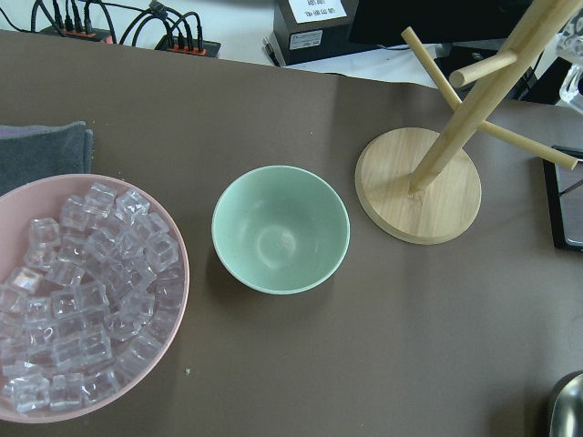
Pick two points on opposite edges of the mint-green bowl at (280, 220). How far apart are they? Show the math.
True size ≈ 13.4 cm
Edge pixels: (211, 230), (349, 230)
Size in the image = 349 − 211 = 138 px
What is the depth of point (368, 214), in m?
0.484
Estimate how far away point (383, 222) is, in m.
0.474
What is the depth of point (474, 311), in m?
0.452
